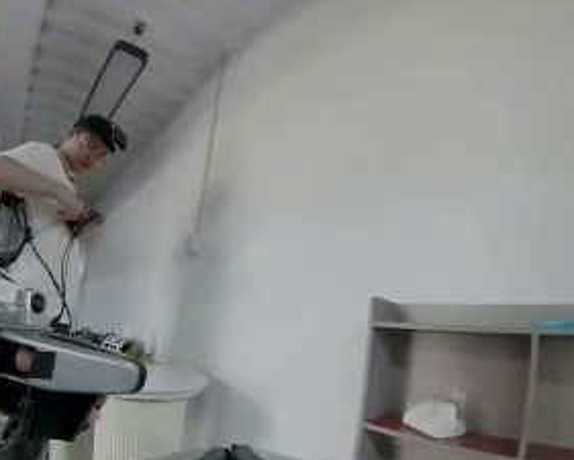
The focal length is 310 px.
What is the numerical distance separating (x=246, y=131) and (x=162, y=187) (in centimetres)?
90.9

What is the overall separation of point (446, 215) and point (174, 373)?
3.178ft

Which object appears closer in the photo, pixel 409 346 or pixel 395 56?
pixel 409 346

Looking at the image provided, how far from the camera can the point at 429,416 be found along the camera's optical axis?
1.644 feet

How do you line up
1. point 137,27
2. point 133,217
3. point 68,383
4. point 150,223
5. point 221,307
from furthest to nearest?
1. point 133,217
2. point 150,223
3. point 137,27
4. point 221,307
5. point 68,383

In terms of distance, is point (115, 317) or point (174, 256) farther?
point (115, 317)

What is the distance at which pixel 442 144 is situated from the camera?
793mm

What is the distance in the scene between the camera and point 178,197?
1814 mm

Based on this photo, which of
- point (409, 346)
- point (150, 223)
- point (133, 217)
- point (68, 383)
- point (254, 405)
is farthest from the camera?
point (133, 217)

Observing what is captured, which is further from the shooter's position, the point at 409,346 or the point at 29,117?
the point at 29,117

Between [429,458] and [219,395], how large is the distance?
0.803 metres

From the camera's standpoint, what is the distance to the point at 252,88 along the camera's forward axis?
5.119 feet

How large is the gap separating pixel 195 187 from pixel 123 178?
1.786 meters

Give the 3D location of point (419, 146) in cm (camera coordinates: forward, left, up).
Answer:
(83.9, -36.0, 23.4)

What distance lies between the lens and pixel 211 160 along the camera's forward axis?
164.5 centimetres

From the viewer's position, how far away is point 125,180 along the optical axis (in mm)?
2898

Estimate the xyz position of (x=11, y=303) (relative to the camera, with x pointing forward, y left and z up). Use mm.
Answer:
(182, 218, -49)

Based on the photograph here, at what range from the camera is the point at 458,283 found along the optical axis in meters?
0.663

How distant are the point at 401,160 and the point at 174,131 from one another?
1.833 metres

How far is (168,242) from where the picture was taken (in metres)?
1.758

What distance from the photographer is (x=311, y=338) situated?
2.873ft

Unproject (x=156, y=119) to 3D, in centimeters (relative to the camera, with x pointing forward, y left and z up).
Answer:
(245.6, 106.0, 96.3)

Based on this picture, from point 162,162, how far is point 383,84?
5.687 ft
